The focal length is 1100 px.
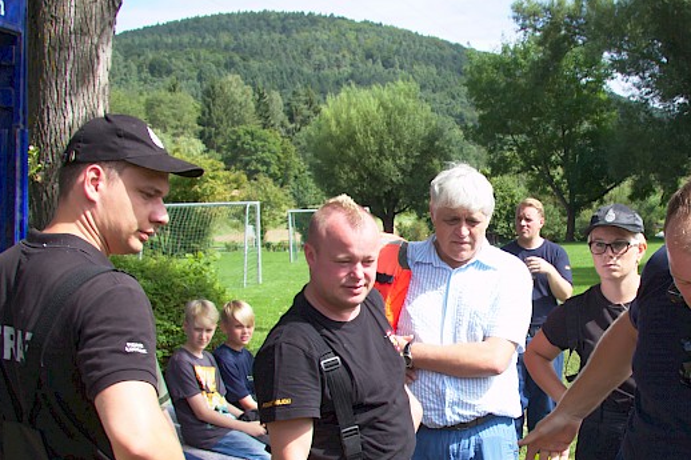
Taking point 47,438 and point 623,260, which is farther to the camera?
point 623,260

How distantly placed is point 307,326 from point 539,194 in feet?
208

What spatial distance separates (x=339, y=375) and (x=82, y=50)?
5277mm

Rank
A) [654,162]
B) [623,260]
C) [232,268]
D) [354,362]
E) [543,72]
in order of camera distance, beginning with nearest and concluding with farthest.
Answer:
1. [354,362]
2. [623,260]
3. [232,268]
4. [654,162]
5. [543,72]

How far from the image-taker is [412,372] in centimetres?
407

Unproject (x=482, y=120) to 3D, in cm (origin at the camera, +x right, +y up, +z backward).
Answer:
(860, 685, -6888)

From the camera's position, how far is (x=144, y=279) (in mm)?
12145

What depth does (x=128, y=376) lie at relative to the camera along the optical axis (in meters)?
2.54

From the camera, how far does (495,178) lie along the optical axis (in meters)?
65.3

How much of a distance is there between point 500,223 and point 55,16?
146 ft

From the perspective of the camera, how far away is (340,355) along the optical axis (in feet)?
11.0

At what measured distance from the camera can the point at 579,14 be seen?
54.9 metres

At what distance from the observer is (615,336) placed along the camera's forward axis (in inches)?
131

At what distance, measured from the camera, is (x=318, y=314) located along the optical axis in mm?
3397

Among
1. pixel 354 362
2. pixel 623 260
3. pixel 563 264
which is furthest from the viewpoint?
pixel 563 264

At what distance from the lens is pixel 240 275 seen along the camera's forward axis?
1165 inches

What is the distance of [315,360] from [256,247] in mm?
27222

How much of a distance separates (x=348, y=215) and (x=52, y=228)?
34.7 inches

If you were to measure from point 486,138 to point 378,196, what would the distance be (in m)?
7.76

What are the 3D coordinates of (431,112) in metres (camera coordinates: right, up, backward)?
(5.58, 7.50, -70.96)

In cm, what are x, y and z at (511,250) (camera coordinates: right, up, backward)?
(131, -16, -860)

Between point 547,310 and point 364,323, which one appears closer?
point 364,323

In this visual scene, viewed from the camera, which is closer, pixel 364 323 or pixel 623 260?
pixel 364 323
